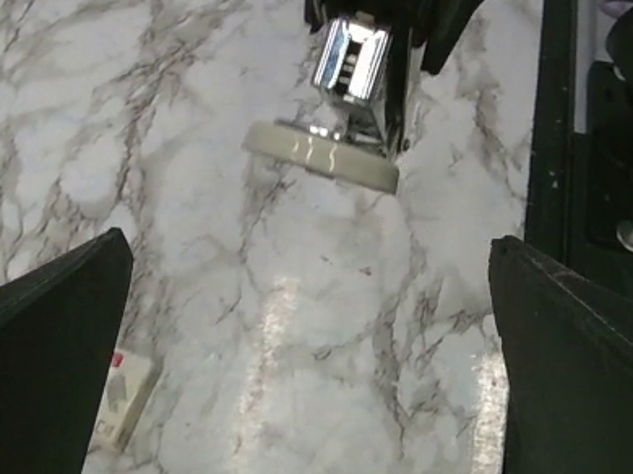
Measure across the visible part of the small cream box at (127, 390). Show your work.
Actual size ≈ 5.5 cm
Endpoints: (111, 447), (138, 353)
Apparent size = √((138 − 111)² + (447 − 353)²) = 98 px
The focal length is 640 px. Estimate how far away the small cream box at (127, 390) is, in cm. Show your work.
Depth = focal length × actual size ÷ apparent size = 640 × 5.5 ÷ 98 = 35.9 cm
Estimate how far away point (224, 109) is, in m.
0.539
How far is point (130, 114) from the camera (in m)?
0.531
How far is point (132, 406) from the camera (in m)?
0.377
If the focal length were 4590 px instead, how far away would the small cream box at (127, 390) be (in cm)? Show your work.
Depth = focal length × actual size ÷ apparent size = 4590 × 5.5 ÷ 98 = 257.6 cm
